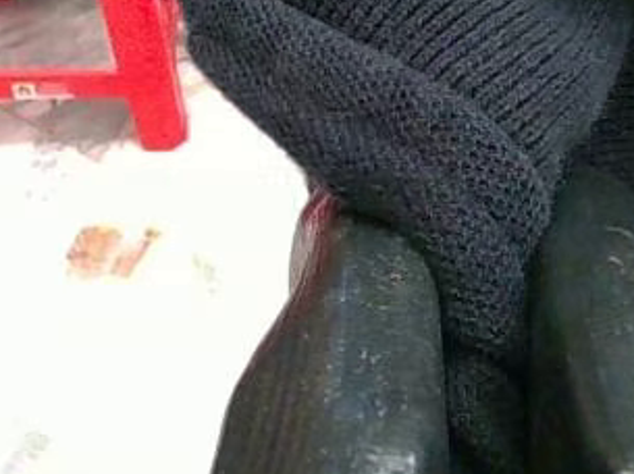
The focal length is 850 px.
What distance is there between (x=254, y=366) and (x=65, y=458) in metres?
0.867

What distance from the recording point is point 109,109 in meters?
1.130

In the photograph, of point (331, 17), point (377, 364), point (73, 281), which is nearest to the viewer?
point (377, 364)

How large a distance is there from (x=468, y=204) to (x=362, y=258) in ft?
0.034

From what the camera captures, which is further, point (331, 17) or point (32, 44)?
point (32, 44)

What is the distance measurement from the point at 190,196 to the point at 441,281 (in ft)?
3.315

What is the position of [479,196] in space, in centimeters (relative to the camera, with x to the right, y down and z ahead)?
(1.4, -0.4, 7.2)

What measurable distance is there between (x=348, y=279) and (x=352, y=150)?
0.014 meters

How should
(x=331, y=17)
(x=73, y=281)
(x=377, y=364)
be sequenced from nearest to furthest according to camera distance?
(x=377, y=364) → (x=331, y=17) → (x=73, y=281)

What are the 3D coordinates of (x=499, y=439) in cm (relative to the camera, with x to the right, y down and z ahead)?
(1.5, 1.6, 6.8)

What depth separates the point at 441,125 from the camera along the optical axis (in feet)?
0.240

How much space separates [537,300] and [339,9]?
3.4 centimetres

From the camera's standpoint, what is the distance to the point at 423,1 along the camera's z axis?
0.080 meters

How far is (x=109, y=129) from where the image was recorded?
1.112m

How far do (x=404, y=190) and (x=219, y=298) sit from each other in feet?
3.046

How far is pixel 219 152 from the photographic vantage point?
3.636ft

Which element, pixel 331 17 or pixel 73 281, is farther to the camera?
pixel 73 281

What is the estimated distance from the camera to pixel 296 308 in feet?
0.223

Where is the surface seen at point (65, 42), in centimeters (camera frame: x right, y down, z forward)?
(-35.1, -27.3, 118.1)

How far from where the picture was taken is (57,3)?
122.6 cm

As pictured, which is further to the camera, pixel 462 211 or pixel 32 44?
pixel 32 44

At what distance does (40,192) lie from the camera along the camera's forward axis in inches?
41.25

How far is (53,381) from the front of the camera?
0.918 metres
